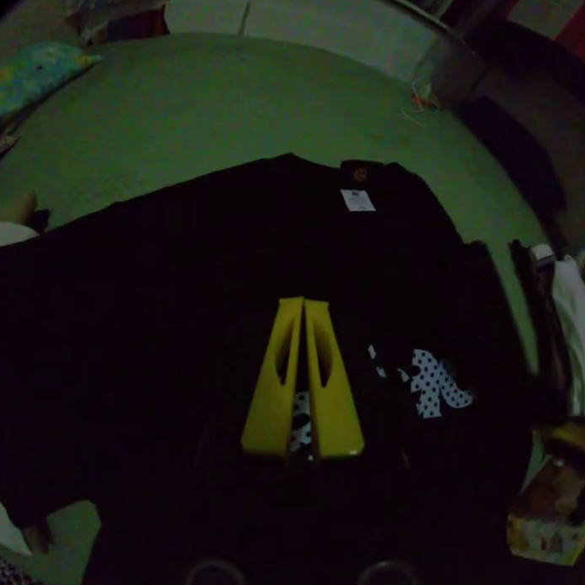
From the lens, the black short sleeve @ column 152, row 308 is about 165 mm away.
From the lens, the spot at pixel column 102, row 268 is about 162 mm away.
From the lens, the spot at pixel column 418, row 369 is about 198 mm away.
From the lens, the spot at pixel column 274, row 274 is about 198 mm away.
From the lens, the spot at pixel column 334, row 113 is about 376 mm away.
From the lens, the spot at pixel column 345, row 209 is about 243 mm away.
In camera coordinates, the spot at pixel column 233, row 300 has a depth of 183 mm.
